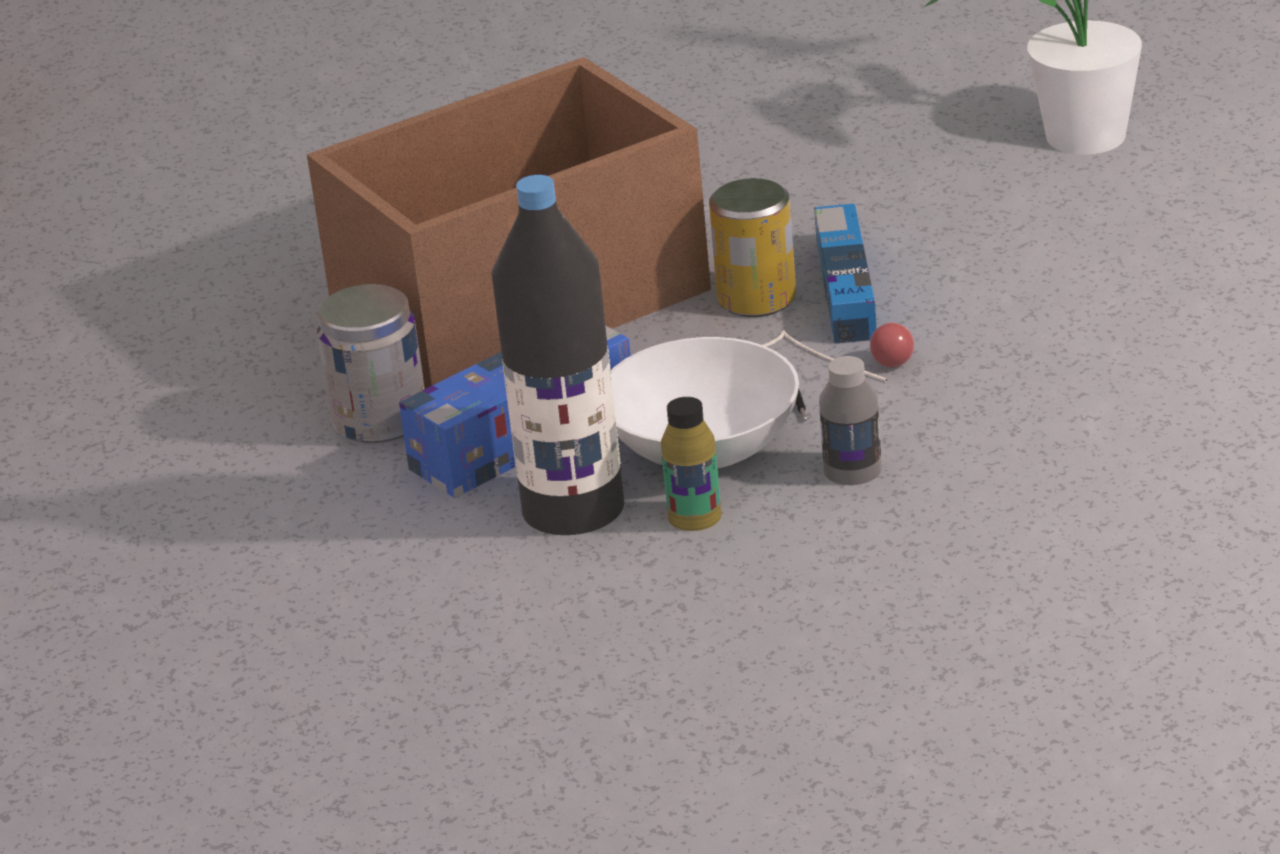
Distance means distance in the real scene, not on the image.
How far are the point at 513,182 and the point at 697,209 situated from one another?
0.685ft

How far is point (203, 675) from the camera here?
8.634 ft

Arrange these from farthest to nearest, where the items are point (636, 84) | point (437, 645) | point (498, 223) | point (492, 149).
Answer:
point (636, 84), point (492, 149), point (498, 223), point (437, 645)

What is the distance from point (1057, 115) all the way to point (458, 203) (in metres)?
0.601

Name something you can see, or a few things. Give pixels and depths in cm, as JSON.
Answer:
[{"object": "bowl", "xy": [711, 373], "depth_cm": 290.0}, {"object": "bottle", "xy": [849, 424], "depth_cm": 275.1}]

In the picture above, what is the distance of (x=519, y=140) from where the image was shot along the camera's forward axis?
312.8 centimetres

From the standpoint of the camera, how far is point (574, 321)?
265.2 cm

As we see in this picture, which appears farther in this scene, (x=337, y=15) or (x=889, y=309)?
(x=337, y=15)

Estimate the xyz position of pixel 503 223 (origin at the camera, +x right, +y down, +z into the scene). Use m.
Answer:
(-0.122, -0.181, 2.921)

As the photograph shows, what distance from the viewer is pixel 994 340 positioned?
9.721ft

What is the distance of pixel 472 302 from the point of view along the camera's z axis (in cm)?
294.0

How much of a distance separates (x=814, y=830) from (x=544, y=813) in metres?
0.204

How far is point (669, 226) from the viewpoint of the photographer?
9.927 ft

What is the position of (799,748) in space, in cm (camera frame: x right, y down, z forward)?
(12.1, 24.3, 248.4)

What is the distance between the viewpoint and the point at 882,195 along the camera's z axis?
3213mm

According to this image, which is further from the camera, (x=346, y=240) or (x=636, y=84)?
(x=636, y=84)

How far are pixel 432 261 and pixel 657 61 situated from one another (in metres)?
0.690

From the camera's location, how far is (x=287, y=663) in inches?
103.76
